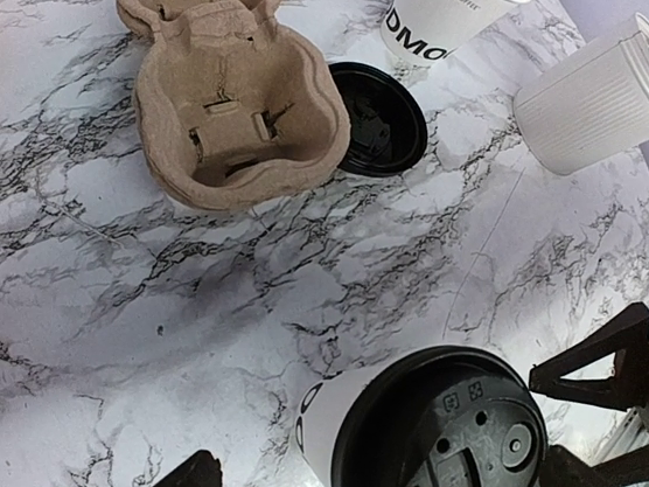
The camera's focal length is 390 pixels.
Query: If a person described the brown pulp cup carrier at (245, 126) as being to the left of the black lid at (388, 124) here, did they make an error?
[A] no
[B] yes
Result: [A] no
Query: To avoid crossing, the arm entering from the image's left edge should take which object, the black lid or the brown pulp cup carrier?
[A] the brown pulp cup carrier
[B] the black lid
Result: [A] the brown pulp cup carrier
